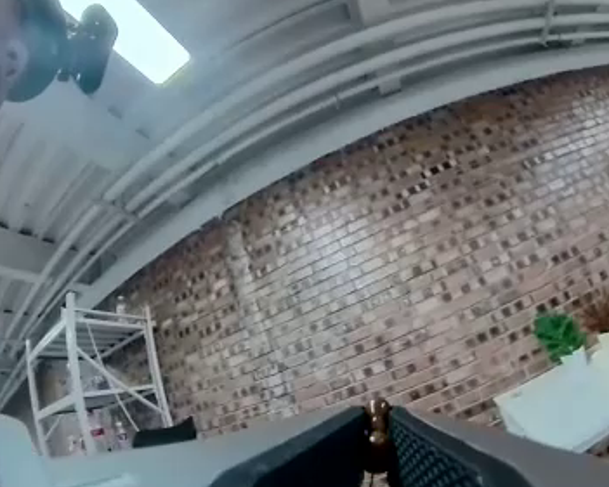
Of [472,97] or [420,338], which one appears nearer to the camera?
[420,338]

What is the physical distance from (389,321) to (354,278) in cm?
27.7

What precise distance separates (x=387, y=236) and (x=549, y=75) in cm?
166.4

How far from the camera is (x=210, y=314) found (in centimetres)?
159.1

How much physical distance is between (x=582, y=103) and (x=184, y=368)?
3.083 m

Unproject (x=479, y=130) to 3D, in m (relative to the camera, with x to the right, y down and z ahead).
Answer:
(0.953, -0.689, 1.249)

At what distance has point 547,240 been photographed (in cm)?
92.0

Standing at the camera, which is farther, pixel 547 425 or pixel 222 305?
pixel 222 305

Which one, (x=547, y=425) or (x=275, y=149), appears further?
(x=275, y=149)

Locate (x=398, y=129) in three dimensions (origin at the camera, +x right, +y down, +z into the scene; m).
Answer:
(0.524, -0.701, 1.465)

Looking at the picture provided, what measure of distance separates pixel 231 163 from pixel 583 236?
218.9 centimetres

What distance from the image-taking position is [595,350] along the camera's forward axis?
617 millimetres

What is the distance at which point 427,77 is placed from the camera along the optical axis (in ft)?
4.949

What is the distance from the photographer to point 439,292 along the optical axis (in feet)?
3.547

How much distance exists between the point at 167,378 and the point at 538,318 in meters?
2.126

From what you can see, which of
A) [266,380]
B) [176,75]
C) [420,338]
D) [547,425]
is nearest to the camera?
[547,425]

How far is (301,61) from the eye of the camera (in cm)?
124.3

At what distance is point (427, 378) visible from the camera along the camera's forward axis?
0.980 m

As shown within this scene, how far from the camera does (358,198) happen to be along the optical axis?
141.6cm

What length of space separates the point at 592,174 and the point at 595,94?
751mm

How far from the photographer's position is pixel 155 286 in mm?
1894

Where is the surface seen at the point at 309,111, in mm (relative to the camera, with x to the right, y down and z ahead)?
(3, -743, 1460)

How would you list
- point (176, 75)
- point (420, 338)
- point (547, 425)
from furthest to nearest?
point (176, 75) → point (420, 338) → point (547, 425)
